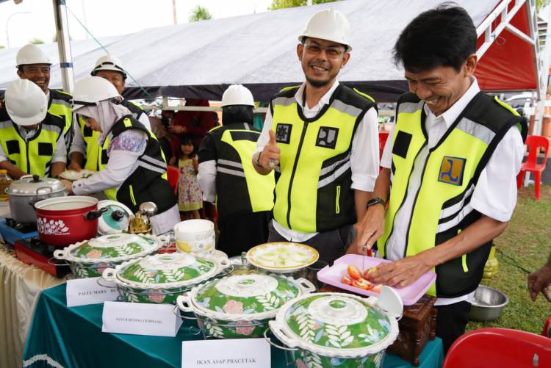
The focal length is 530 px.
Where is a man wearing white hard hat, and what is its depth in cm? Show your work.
Position in the image: (321, 144)
Edges: (321, 258), (325, 9)
Apparent size = √((325 - 321)² + (258 - 9)²) = 249 px
Actual size ≈ 102.3 cm
Depth = focal length · actual size / apparent size = 530 · 102.3 / 249 = 217.7 cm
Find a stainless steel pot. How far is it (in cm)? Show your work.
Position in the image: (31, 195)
Edges: (9, 209), (56, 179)
Apparent size = √((56 - 9)² + (209 - 179)²) = 56 px
Actual size ≈ 23.6 cm
Depth = focal length · actual size / apparent size = 530 · 23.6 / 56 = 223.4 cm
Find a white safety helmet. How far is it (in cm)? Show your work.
Position in the image: (328, 27)
Edges: (306, 23), (350, 31)
Apparent size = √((350 - 306)² + (31 - 23)²) = 45 px
Actual size ≈ 17.4 cm
Depth = focal length · actual size / apparent size = 530 · 17.4 / 45 = 204.9 cm
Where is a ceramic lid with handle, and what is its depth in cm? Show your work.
Position in the image: (339, 323)
Edges: (269, 325), (396, 322)
Apparent size = √((396 - 269)² + (325 - 322)²) = 127 px
Actual size ≈ 31.5 cm
Depth = focal length · actual size / apparent size = 530 · 31.5 / 127 = 131.5 cm
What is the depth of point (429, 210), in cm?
175.3
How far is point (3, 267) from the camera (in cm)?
217.7
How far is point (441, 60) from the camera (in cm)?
165.3
